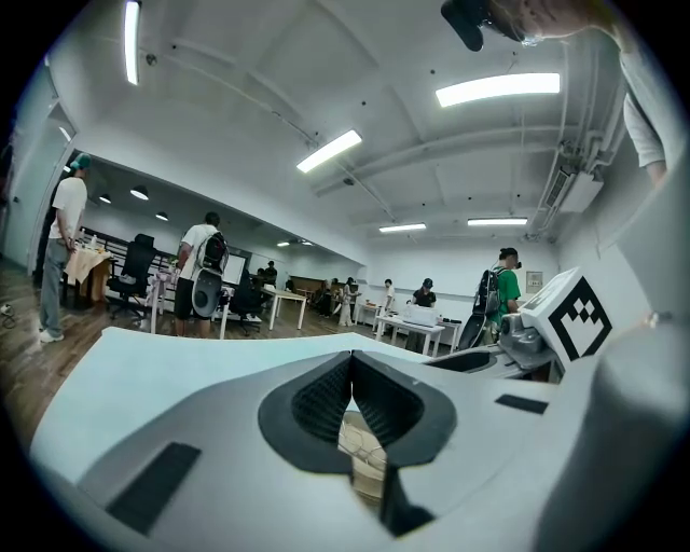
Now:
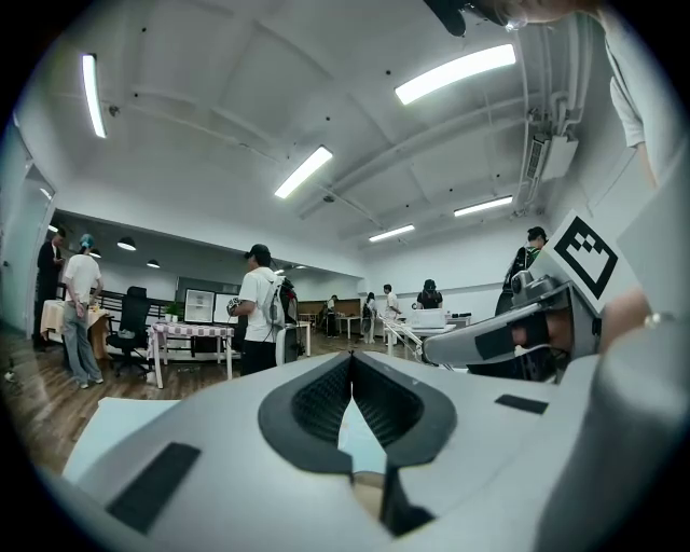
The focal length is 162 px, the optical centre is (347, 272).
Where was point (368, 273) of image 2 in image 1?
[371, 262]
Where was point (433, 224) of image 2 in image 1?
[445, 228]
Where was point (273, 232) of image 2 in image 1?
[286, 204]
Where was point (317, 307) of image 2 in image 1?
[315, 285]
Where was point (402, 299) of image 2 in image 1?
[400, 294]
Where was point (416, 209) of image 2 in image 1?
[432, 210]
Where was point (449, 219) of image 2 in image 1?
[461, 226]
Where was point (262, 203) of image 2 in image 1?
[281, 173]
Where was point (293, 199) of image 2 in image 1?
[313, 176]
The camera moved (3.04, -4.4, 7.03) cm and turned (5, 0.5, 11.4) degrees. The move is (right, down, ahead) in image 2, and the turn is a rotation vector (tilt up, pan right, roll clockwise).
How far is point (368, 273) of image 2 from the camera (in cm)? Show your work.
In image 1: (371, 262)
Lens distortion: small
Corrected for the turn = (371, 262) rotated by (-5, -0.5, -11.4) degrees = (368, 272)
Parallax in y = 272 − 273 = -1 px, too small to triangulate
Depth ≈ 553.8 cm
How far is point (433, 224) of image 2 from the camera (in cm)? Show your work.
In image 1: (445, 228)
Lens distortion: too large to triangulate
Depth ≈ 397.6 cm
